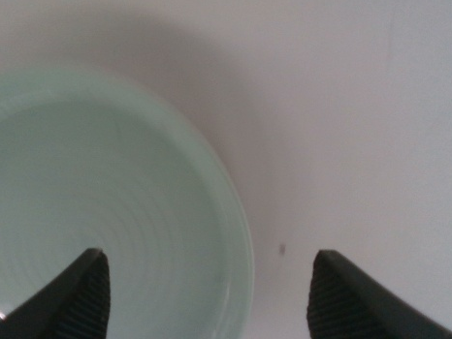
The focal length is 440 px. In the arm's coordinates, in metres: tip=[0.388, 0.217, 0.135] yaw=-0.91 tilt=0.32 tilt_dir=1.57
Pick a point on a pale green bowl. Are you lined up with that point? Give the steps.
Pale green bowl: at (69, 203)
Going straight down, the gripper lands at: (253, 194)
Gap right in the image ≈ -0.096 m
Gap up in the image ≈ -0.010 m
Image right, in the arm's axes = (cos(yaw), sin(yaw)) = (cos(-0.91), sin(-0.91)) = (0.614, -0.790)
Image up, in the arm's axes = (-sin(yaw), cos(yaw)) = (0.790, 0.614)
Move = gap right * image right + gap up * image up = -0.096 * (0.614, -0.790) + (-0.010) * (0.790, 0.614) = (-0.067, 0.070) m
Goal = tip + move = (0.388, 0.217) + (-0.067, 0.070) = (0.321, 0.287) m
Distance to move = sqrt((-0.067)^2 + 0.070^2) = 0.097 m
Lined up (within 0.02 m)? 0.097 >= 0.02, so no
